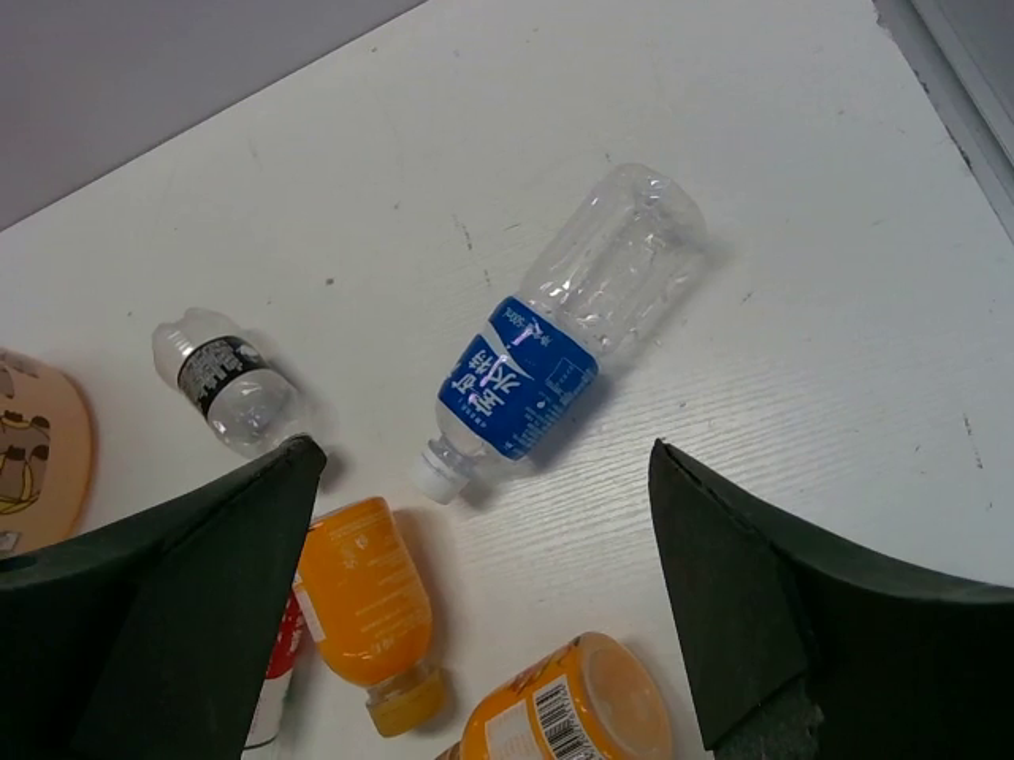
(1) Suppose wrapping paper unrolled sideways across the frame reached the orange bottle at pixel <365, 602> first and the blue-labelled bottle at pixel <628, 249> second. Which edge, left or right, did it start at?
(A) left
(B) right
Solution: A
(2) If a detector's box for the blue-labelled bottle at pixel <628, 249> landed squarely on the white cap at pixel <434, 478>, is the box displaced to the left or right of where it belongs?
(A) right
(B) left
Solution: B
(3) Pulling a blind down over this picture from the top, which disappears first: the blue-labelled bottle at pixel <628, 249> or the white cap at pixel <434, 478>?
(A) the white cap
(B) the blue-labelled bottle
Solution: B
